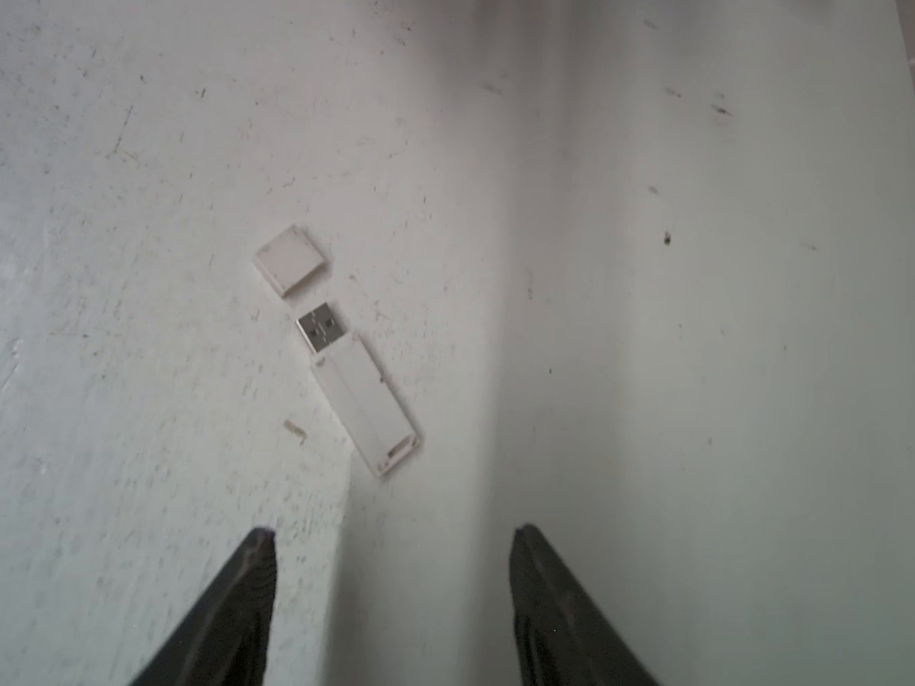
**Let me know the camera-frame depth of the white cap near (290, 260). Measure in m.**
About 0.149 m from the camera.

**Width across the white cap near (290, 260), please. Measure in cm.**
Somewhere near 1.9 cm.

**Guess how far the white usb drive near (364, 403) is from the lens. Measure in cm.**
14.7 cm or so.

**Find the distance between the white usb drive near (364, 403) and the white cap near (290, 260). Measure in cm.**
I'd say 5.0 cm.

